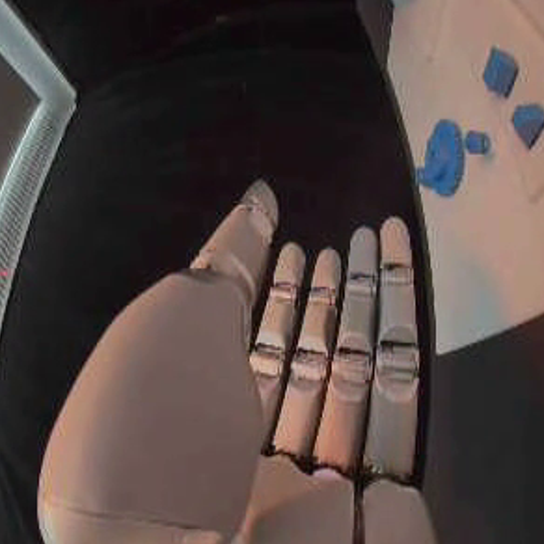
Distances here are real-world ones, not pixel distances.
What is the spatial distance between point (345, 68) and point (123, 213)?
91.8 centimetres

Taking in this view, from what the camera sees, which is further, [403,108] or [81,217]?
[81,217]

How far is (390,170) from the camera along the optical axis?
0.67m

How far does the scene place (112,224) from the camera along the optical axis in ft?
2.55

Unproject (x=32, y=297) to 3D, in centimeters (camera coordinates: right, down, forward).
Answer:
(-103.6, 6.4, 76.0)

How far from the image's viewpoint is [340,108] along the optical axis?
2.506ft

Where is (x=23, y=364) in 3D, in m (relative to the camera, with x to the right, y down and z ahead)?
(-1.027, 0.294, 0.668)

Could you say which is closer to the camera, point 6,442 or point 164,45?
point 6,442

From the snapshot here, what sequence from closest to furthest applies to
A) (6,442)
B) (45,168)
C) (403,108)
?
(403,108) → (6,442) → (45,168)

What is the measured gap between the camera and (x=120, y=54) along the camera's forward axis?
1076 millimetres

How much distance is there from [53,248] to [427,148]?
1.25 metres

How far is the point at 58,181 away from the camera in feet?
3.12

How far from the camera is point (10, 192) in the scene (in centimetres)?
81.6

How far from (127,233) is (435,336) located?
2.788 ft

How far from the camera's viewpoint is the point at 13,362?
677 millimetres

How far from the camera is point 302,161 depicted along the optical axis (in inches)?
28.36

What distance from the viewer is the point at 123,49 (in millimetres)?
1056

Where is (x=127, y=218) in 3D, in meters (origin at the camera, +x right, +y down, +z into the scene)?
(-0.495, -0.160, 0.769)

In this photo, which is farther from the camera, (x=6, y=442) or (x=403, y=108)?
(x=6, y=442)

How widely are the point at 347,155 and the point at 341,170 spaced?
50 millimetres

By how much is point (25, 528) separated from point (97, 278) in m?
0.93

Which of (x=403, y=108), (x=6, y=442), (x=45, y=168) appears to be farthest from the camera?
(x=45, y=168)

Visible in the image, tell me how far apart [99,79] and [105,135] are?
565mm
